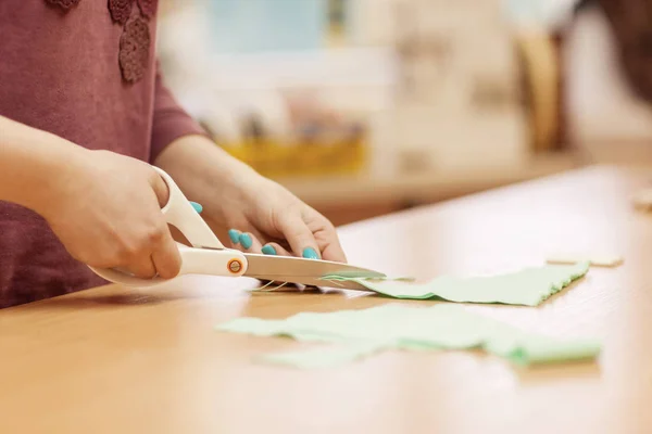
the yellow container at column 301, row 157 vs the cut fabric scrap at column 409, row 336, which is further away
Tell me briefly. The yellow container lies farther out.
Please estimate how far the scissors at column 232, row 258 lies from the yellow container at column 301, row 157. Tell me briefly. Around 1.890 metres, point to point.
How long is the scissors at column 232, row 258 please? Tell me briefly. It measures roughly 0.219 metres.
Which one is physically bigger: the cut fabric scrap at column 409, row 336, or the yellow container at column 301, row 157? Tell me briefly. The yellow container comes out bigger.
